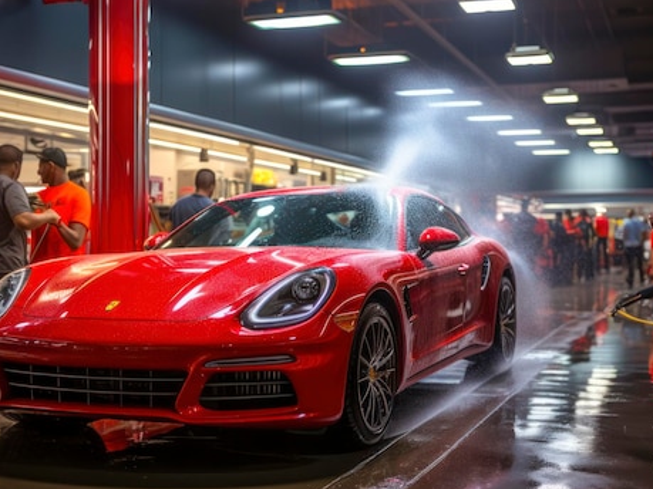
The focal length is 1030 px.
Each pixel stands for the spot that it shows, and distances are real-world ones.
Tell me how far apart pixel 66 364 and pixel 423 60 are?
57.8ft

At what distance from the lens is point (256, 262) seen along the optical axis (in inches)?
183

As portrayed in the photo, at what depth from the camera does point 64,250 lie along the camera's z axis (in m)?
7.03

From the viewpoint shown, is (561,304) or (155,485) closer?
(155,485)

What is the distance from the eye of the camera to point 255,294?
4.28 meters

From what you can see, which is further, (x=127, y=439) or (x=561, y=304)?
(x=561, y=304)

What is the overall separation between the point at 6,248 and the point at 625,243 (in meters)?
17.8

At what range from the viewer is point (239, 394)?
13.6 ft

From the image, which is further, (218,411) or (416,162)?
(416,162)

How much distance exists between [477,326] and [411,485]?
2.60m

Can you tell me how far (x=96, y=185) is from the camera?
7.11 m

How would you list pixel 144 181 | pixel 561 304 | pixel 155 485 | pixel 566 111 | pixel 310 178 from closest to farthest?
1. pixel 155 485
2. pixel 144 181
3. pixel 561 304
4. pixel 310 178
5. pixel 566 111

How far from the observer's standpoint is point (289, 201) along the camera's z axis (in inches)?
226

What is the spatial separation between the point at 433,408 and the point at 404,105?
19.8 meters

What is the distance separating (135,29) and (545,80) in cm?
1998

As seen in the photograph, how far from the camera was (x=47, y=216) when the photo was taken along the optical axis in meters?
6.59

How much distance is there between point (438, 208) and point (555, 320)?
245 inches

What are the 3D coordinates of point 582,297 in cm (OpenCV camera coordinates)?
(439, 92, 1773)

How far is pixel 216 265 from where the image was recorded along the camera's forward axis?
4609 mm

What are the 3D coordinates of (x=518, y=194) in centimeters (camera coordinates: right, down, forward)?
(764, -201, 4111)

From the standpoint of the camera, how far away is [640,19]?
21.1m

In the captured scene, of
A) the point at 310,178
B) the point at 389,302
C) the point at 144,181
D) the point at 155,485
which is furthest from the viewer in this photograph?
the point at 310,178

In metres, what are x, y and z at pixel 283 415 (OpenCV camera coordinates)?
(-0.17, 0.69, 4.16)
